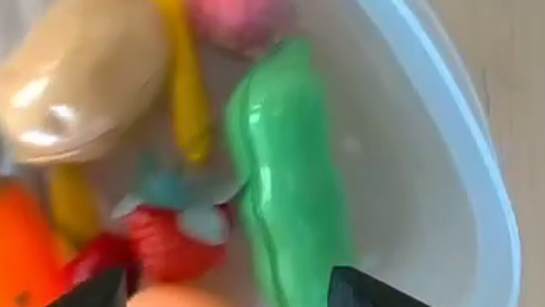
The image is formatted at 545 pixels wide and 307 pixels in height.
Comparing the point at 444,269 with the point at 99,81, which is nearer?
the point at 99,81

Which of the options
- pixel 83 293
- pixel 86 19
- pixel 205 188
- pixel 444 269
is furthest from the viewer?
pixel 444 269

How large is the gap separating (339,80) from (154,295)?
0.089 m

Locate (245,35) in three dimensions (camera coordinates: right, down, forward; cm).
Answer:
(-0.9, -3.4, 15.5)

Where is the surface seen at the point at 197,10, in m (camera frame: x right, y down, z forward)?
(-0.022, -0.042, 0.153)

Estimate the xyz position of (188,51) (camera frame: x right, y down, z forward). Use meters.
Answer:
(-0.026, -0.030, 0.156)

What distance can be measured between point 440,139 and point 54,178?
124mm

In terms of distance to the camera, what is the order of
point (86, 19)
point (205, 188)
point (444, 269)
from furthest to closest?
1. point (444, 269)
2. point (205, 188)
3. point (86, 19)

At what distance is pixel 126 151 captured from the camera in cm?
16.3

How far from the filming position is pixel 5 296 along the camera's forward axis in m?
0.143

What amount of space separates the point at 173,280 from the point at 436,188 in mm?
90

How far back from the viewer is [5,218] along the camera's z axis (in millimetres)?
146

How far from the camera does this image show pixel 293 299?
14.5 centimetres

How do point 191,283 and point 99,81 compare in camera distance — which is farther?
point 191,283

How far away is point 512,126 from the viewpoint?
0.569ft

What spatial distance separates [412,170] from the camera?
0.576 ft

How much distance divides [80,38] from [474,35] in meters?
0.118

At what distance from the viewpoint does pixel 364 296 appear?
91 millimetres

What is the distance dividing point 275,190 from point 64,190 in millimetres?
68

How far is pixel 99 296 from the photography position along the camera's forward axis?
0.082 meters

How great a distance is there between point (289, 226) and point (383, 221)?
0.152 feet

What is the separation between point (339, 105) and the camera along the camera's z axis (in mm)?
174

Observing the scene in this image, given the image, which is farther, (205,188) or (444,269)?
(444,269)
